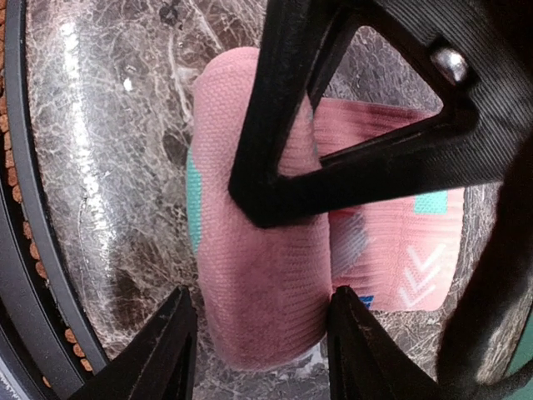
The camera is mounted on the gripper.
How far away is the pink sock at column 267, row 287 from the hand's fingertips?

Around 1.6 cm, I'd say.

